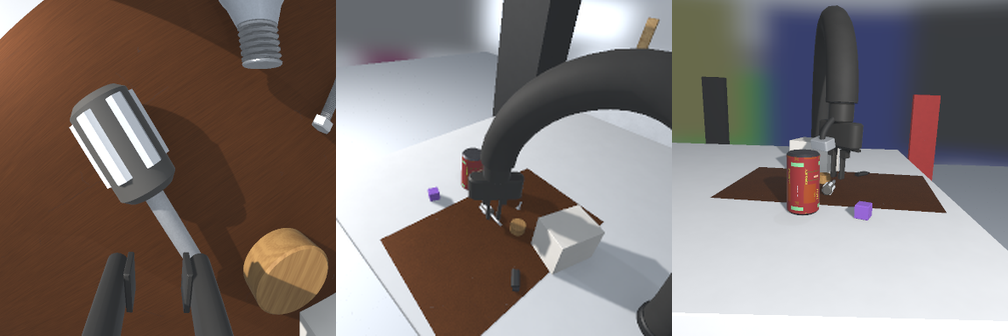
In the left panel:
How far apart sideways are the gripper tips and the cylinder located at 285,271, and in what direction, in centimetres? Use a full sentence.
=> Measured sideways from the fingers, the position of the cylinder located at 285,271 is 5.7 cm right.
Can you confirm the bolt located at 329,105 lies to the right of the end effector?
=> yes
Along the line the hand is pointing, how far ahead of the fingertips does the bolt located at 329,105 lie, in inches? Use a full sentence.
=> The fingertips would draw even with the bolt located at 329,105 after a forward move of 1.0 in.
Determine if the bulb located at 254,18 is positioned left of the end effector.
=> no
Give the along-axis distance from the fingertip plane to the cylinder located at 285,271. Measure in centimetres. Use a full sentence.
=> The remaining forward travel before the fingers are even with the cylinder located at 285,271 is 0.7 cm.
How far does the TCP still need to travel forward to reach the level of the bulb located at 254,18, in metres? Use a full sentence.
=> The axial distance from the jaws to the bulb located at 254,18 is 0.008 m.
